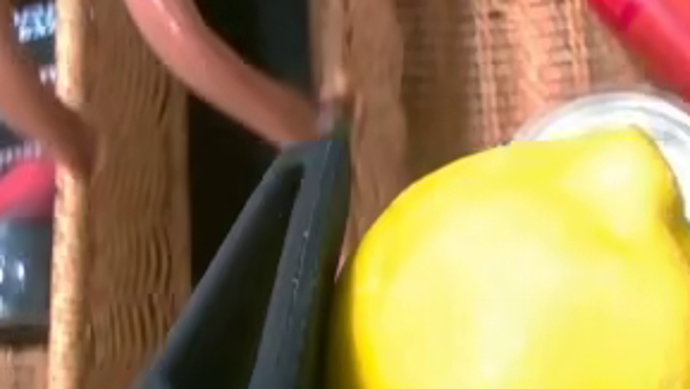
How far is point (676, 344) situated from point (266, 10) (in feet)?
0.725

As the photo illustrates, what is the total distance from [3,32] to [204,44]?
0.044 metres

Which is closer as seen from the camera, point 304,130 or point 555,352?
point 555,352

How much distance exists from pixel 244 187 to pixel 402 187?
0.206ft

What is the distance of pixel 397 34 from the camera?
0.834 ft

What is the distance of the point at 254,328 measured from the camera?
0.354ft

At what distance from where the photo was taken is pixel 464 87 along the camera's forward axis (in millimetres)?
254

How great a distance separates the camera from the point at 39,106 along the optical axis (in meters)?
0.191

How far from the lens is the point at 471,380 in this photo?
9.1 cm

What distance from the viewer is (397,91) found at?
9.66 inches

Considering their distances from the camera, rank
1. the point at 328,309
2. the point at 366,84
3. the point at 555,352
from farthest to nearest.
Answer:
the point at 366,84, the point at 328,309, the point at 555,352

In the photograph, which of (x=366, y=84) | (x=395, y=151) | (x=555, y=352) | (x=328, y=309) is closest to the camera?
(x=555, y=352)

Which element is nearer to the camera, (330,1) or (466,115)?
(330,1)

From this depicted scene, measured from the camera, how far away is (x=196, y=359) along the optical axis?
0.099 m

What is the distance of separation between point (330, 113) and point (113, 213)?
3.09 inches

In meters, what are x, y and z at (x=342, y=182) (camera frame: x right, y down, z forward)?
(0.000, -0.002, 0.129)

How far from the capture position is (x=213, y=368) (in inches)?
3.94

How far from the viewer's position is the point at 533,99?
0.246 m

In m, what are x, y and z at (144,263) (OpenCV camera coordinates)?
(-0.060, 0.021, 0.252)

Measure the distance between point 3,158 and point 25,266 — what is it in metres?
0.038

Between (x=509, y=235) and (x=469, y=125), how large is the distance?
0.157m

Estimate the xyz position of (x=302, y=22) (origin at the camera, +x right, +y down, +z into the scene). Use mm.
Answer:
(-14, -60, 277)

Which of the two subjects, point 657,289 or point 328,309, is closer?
point 657,289
